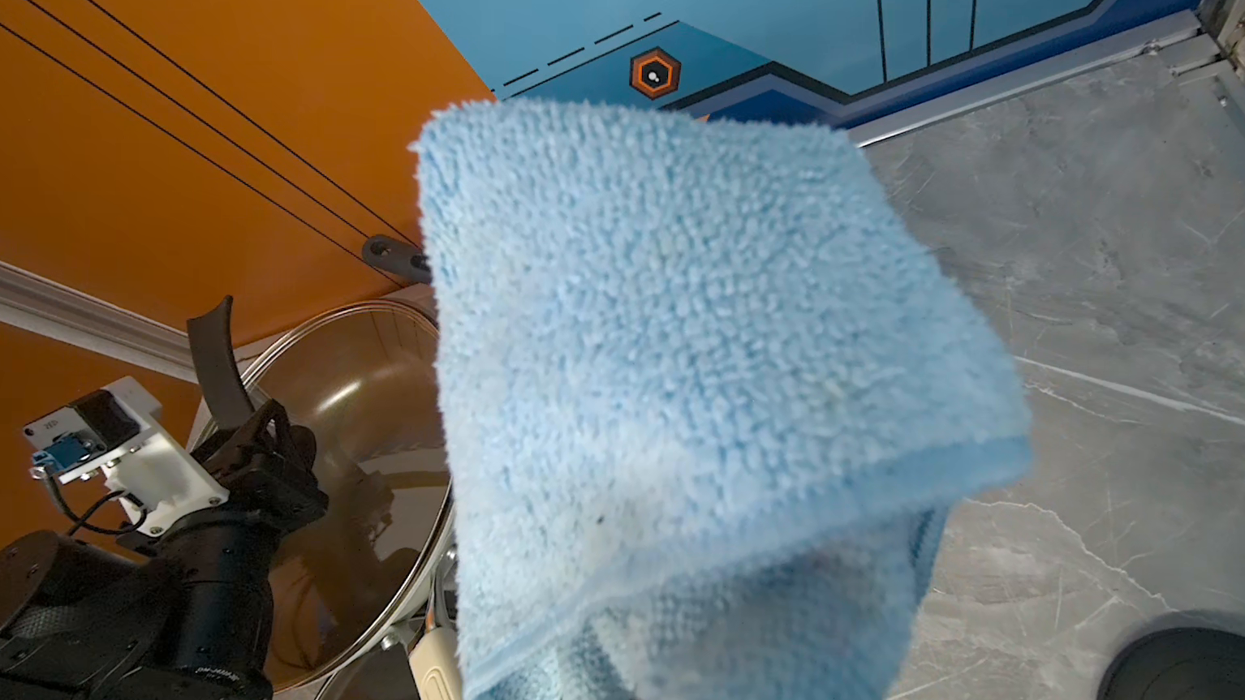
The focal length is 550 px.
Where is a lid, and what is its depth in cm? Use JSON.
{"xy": [348, 371], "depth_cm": 55.4}
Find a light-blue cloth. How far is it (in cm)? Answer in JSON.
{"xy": [732, 391], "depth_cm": 6.0}
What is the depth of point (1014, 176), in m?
0.44
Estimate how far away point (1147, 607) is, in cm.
31.4
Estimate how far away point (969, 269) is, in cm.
42.4
